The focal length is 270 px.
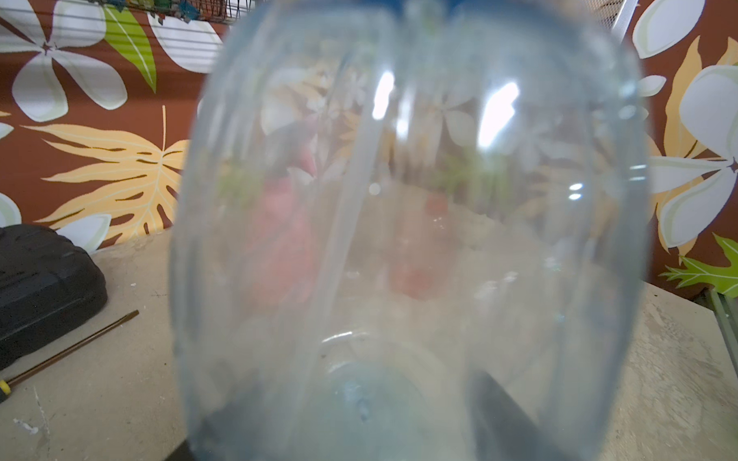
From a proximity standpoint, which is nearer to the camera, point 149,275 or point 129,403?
point 129,403

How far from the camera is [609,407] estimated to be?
28.4 centimetres

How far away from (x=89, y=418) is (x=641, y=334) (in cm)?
62.0

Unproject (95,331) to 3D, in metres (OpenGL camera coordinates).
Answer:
(-0.286, -0.098, -0.282)

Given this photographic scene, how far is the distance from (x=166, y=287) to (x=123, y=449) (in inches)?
6.90

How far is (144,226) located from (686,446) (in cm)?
72.5

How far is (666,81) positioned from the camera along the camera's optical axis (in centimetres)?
42.2

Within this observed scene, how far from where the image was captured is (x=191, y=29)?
0.40 metres

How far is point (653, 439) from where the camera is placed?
26.2 cm

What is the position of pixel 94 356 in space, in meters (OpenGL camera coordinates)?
(-0.267, -0.115, -0.263)

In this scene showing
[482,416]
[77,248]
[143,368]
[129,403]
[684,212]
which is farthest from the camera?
[684,212]

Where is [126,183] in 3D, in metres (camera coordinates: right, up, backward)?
(-0.363, 0.066, -0.407)

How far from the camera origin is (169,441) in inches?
8.49

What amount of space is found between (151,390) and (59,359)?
0.326ft

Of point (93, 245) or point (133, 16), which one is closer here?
point (133, 16)

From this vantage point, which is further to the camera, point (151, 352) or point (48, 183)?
point (48, 183)

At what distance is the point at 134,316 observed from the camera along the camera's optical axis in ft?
0.99

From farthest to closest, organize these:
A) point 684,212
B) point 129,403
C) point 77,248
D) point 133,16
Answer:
1. point 684,212
2. point 133,16
3. point 77,248
4. point 129,403

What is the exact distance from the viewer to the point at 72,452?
20.3 cm

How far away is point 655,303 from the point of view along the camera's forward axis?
1.402 feet

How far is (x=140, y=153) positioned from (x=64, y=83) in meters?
0.10

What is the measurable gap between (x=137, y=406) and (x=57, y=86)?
0.36 m

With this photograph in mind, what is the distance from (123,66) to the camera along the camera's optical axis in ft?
1.17
